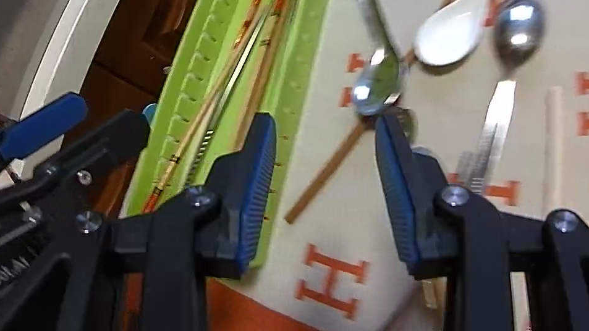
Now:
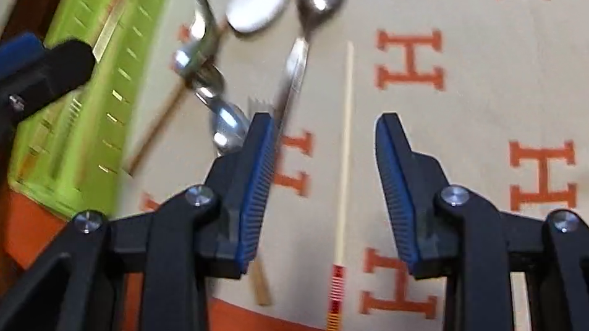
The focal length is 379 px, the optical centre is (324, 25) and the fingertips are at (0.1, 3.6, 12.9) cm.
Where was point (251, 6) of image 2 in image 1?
[443, 39]
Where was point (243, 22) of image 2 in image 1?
[439, 58]
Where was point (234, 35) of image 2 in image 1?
[421, 70]
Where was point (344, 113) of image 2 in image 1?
[553, 161]
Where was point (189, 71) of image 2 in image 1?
[374, 110]
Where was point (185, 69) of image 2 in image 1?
[368, 107]
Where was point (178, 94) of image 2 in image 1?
[353, 134]
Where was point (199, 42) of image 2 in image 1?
[378, 76]
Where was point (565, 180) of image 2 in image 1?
out of view
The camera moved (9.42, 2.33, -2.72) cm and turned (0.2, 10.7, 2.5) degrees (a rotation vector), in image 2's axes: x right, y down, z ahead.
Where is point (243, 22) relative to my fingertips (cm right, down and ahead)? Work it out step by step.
In image 1: (439, 58)
Lens distortion: small
With the camera's turn undone = (439, 58) rotated by (-0.2, -10.7, -2.5) degrees = (366, 55)
Parallax in x = 366 − 243 = 123 px
Pixels from centre = 366 − 324 = 42 px
Depth = (focal length × move right − pixels from centre × move ahead) / parallax = (379 × 9.42 − 42 × (-2.72)) / 123 = (3570.18 − (-114.24)) / 123 = 3684.42 / 123 = 30.0 cm
Right of the camera = (x − centre x) × depth / focal length = (243 − 324) × 30.0 / 379 = -6.4 cm
Down from the camera = (y − centre y) × depth / focal length = (22 − 25) × 30.0 / 379 = -0.2 cm
Offset = (right, down, depth) − fingertips = (-6.4, -0.2, 30.0) − (0.1, 3.6, 12.9) = (-6.5, -3.8, 17.1) cm
Between the fingers? no
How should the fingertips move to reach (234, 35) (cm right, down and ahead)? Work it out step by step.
In image 1: (421, 70)
Lens distortion: small
With the camera's turn undone = (421, 70) rotated by (-0.2, -10.7, -2.5) degrees = (350, 67)
Parallax in x = 350 − 234 = 116 px
Pixels from centre = 350 − 324 = 26 px
Depth = (focal length × move right − pixels from centre × move ahead) / parallax = (379 × 9.42 − 26 × (-2.72)) / 116 = (3570.18 − (-70.72)) / 116 = 3640.9 / 116 = 31.4 cm
Right of the camera = (x − centre x) × depth / focal length = (234 − 324) × 31.4 / 379 = -7.5 cm
Down from the camera = (y − centre y) × depth / focal length = (35 − 25) × 31.4 / 379 = 0.8 cm
Offset = (right, down, depth) − fingertips = (-7.5, 0.8, 31.4) − (0.1, 3.6, 12.9) = (-7.6, -2.8, 18.5) cm
Between the fingers? no
